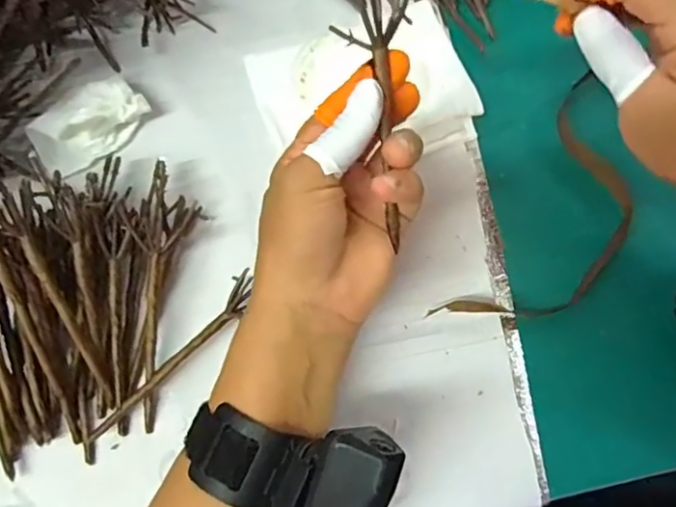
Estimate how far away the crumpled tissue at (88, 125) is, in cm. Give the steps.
Edge pixels: (37, 155), (141, 93)
Physical size ≈ 7.7 cm
Apparent size = √((141 - 37)² + (155 - 93)²) = 121 px
Focal length ≈ 560 px
Distance from the camera = focal length × physical size / apparent size = 560 × 7.7 / 121 = 35.6 cm
